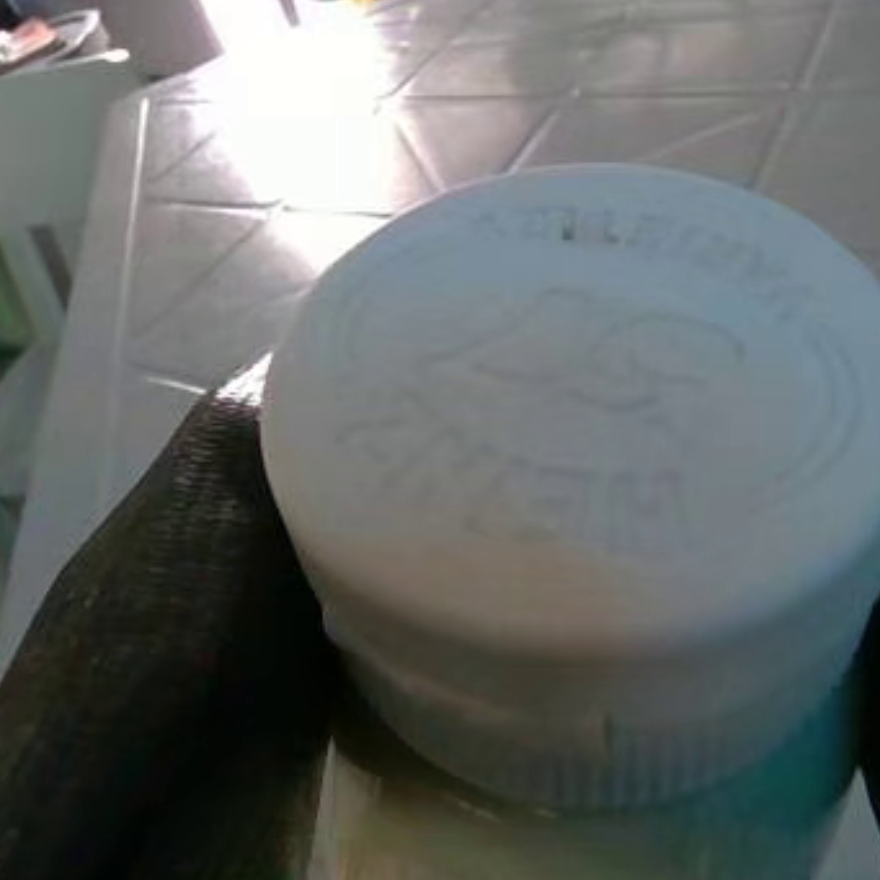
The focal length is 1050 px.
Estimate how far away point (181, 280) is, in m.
0.437
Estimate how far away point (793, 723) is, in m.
0.063
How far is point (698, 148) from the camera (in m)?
0.409
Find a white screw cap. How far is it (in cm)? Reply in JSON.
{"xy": [589, 455], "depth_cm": 5.9}
